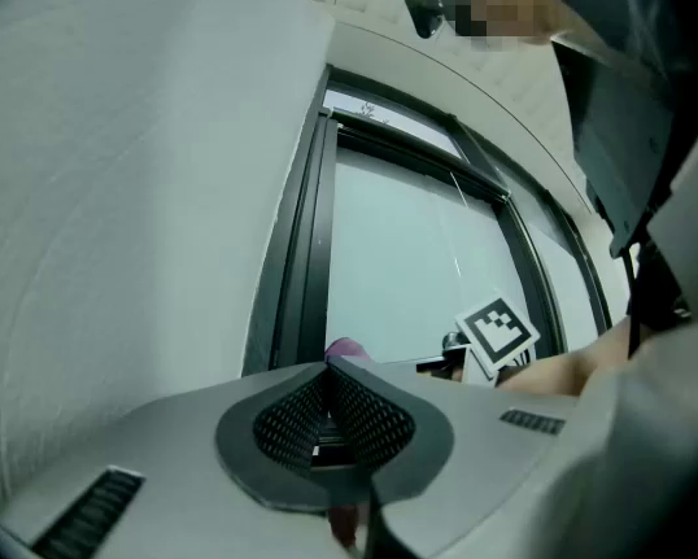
Quick one: depth of point (388, 383)? A rough figure will do. Answer in a sentence.
It's 83 mm away.
Determine whether point (375, 358) is located at a distance greater than 500 mm from the camera.
No
Figure out whether point (373, 230) or point (505, 227) is nearer the camera. Answer in a sentence.
The closer one is point (373, 230).
is point (289, 383) more distant from the lens than point (419, 285)
No
Please report the distance between the lens and point (332, 269). A rough figure will do. Tell me briefly.
Close to 386 mm.
How distant is point (332, 269) from point (505, 227)? A rough figure will do. Tell me briefly.
Roughly 759 mm.
